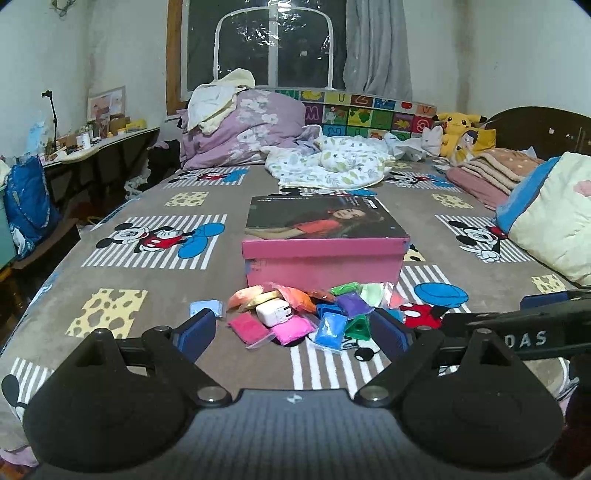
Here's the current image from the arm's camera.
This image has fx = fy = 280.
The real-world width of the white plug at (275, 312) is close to 0.05 m.
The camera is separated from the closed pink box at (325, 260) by 0.44 m.
